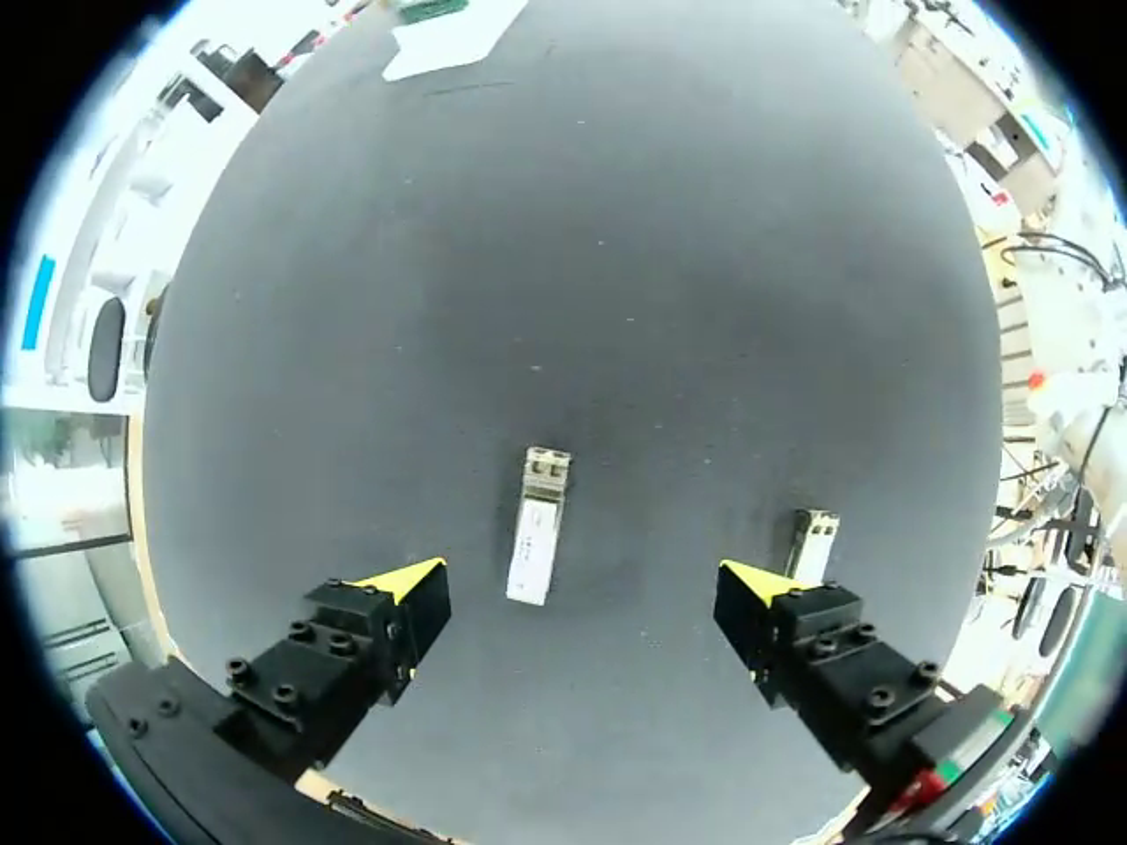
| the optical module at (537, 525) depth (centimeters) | 12.0 |
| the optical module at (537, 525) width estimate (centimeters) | 1.5 |
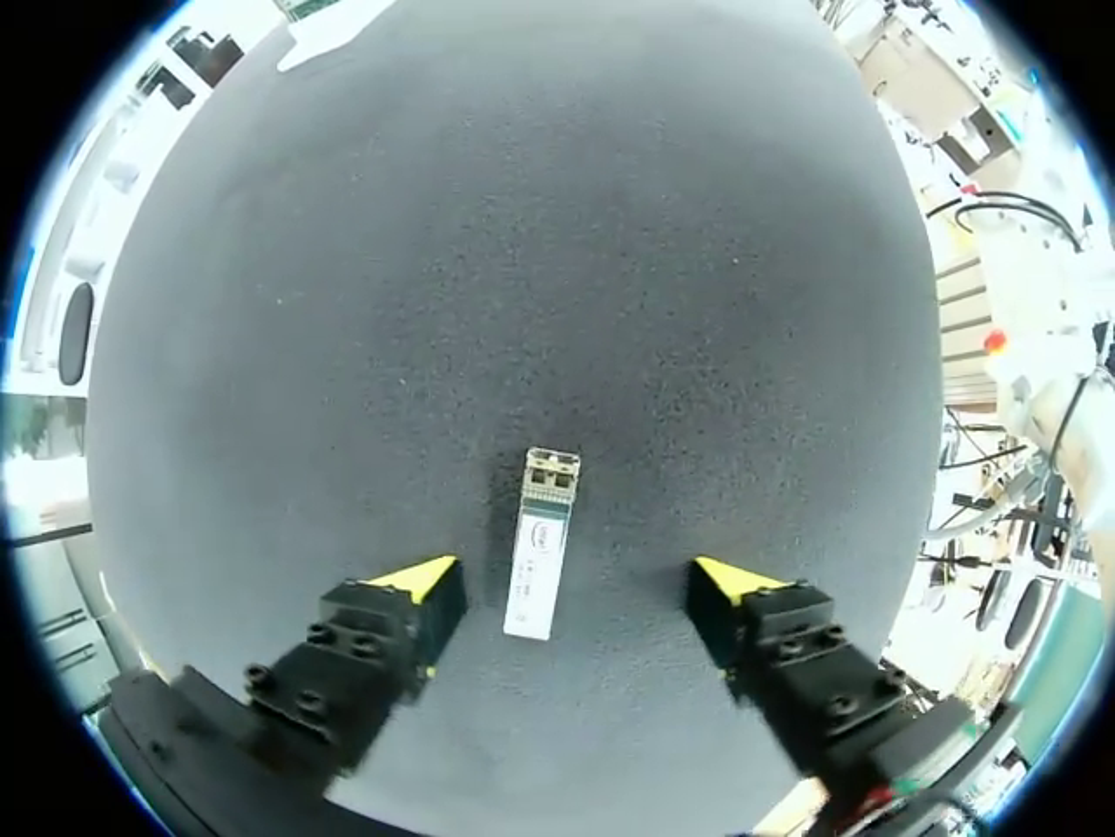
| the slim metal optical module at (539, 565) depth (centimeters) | 9.3 |
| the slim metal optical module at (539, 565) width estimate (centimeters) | 1.4 |
